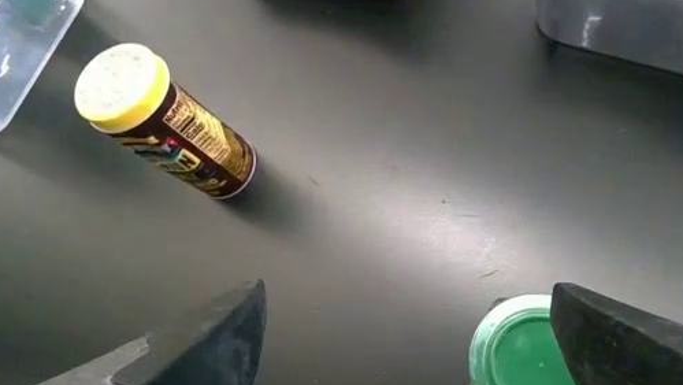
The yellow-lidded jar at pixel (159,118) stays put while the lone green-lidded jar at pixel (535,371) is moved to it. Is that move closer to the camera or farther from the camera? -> farther
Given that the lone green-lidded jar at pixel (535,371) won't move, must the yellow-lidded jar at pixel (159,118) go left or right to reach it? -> right
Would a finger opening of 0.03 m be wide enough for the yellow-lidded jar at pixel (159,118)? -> nope
